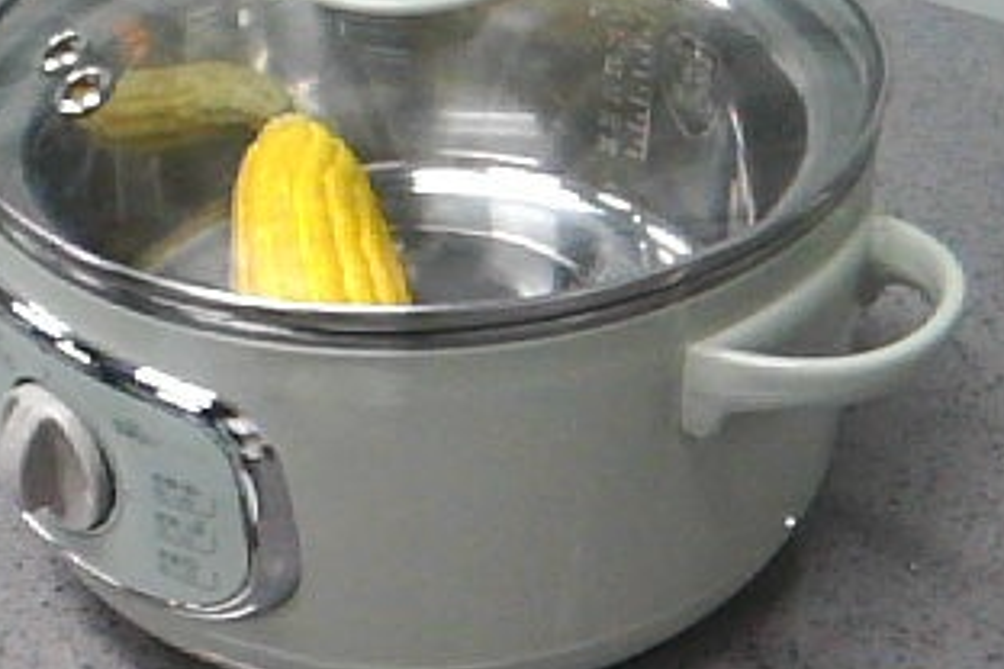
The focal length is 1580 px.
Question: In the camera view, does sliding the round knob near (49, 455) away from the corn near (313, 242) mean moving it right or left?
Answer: Left.

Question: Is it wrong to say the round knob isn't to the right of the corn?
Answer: No.

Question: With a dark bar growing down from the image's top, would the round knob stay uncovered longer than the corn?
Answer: Yes.

